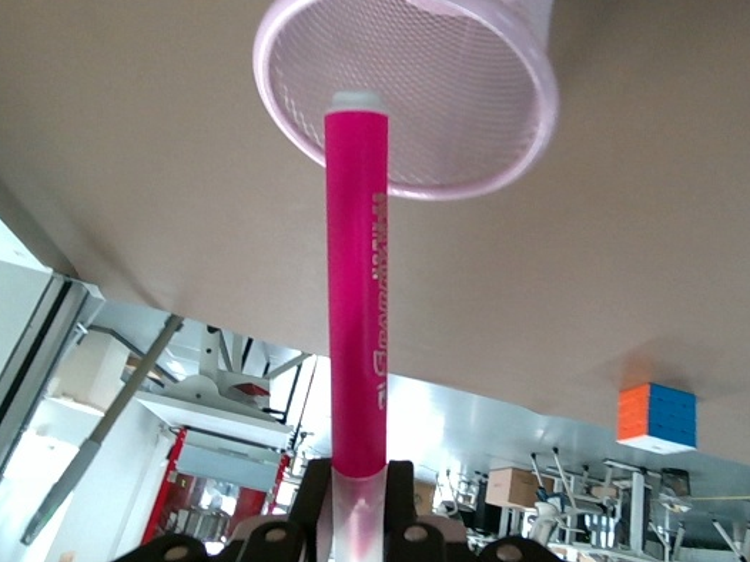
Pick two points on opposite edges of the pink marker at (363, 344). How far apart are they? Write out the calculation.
Physical size ~ 1.4 cm
Edges: (330, 344), (387, 344)
Apparent size = 387 - 330 = 57 px
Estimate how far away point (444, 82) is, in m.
0.206
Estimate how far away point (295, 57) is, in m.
0.173
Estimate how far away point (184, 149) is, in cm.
37.4
